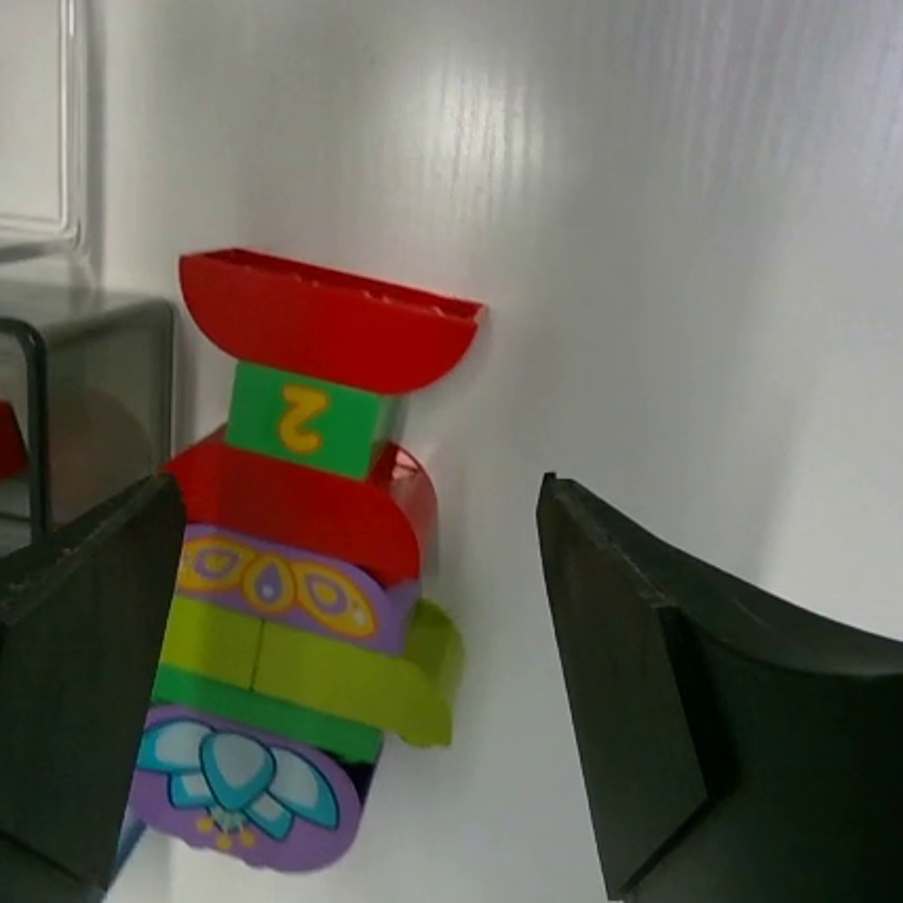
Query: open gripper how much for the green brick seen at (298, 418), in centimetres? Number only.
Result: 1.8
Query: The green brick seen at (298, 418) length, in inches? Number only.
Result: 1.3
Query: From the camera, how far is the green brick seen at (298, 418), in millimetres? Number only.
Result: 174
